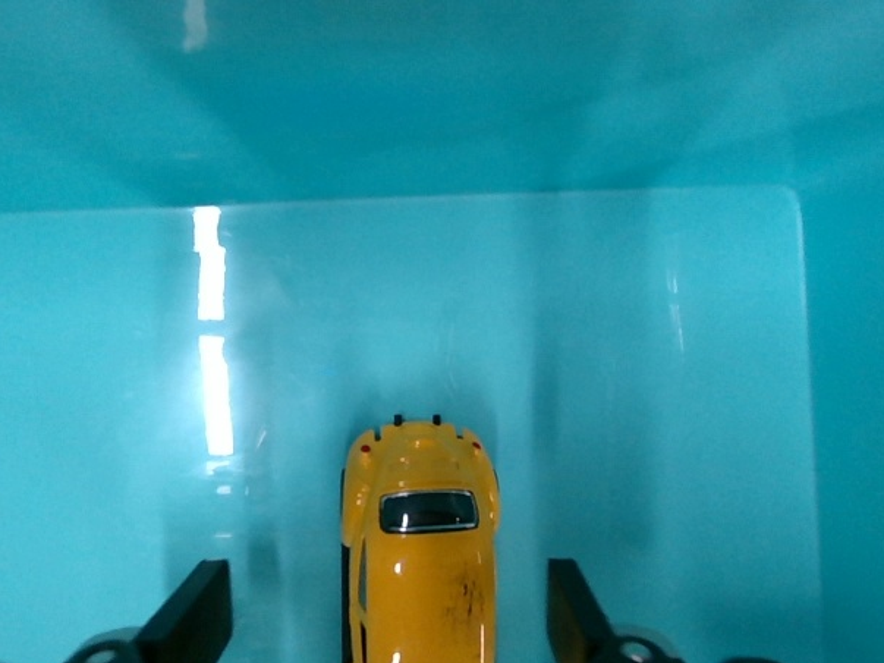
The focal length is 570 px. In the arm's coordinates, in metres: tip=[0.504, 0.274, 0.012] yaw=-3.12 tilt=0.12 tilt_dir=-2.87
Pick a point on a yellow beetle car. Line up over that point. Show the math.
Yellow beetle car: at (418, 492)
Spot straight below the gripper: (389, 573)
Error right in the picture ≈ 0.007 m
Error up in the picture ≈ 0.030 m
Picture right, in the arm's axes = (cos(yaw), sin(yaw)) = (cos(-3.12), sin(-3.12)) = (-1.000, -0.022)
Picture up, in the arm's axes = (-sin(yaw), cos(yaw)) = (0.022, -1.000)
Move = error right × picture right + error up × picture up = 0.007 × (-1.000, -0.022) + 0.030 × (0.022, -1.000) = (-0.006, -0.030) m
New position = tip + move = (0.504, 0.274) + (-0.006, -0.030) = (0.498, 0.244) m
Length of the move = √((-0.006)² + (-0.030)²) = 0.031 m
Lined up already (within 0.02 m)? 0.031 ≥ 0.02, so no
